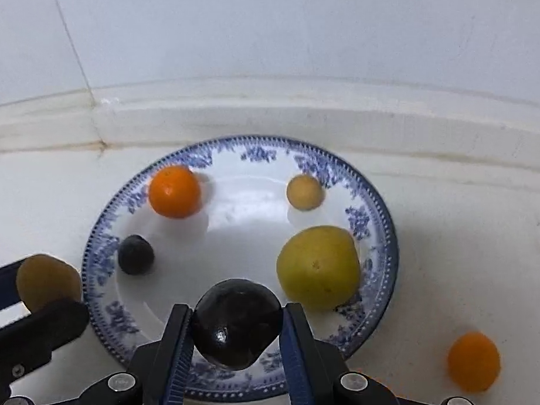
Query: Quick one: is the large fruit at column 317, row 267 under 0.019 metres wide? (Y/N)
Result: N.
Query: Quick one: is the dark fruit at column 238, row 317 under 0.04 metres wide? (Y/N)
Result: Y.
